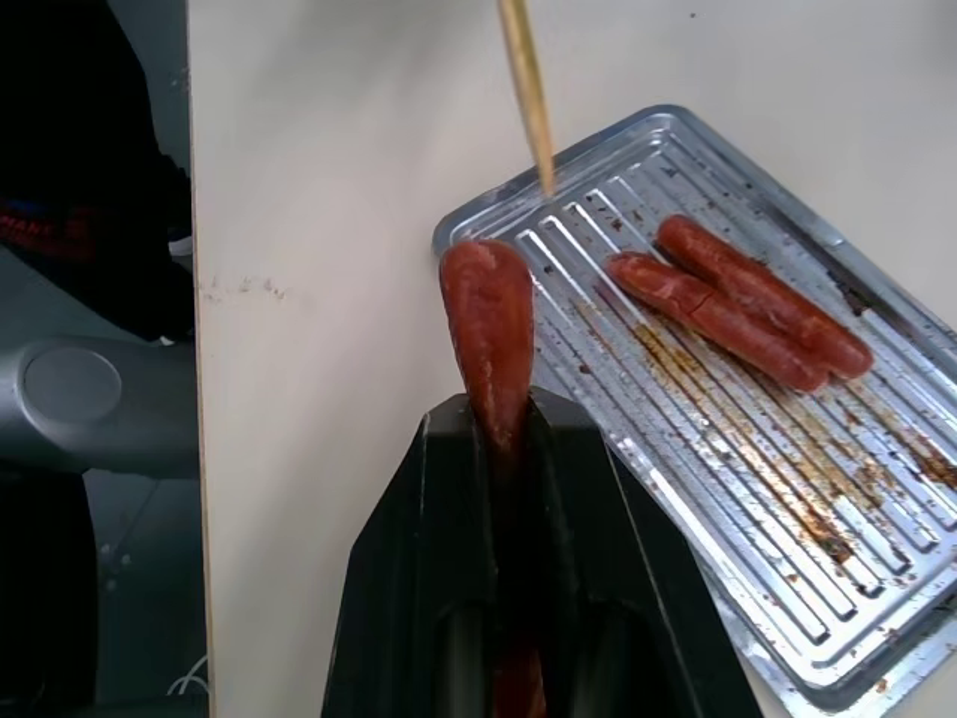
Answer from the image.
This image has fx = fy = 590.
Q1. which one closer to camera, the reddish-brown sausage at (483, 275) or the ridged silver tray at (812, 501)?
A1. The reddish-brown sausage.

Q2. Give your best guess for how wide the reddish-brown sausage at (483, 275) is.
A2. Roughly 0.5 inches.

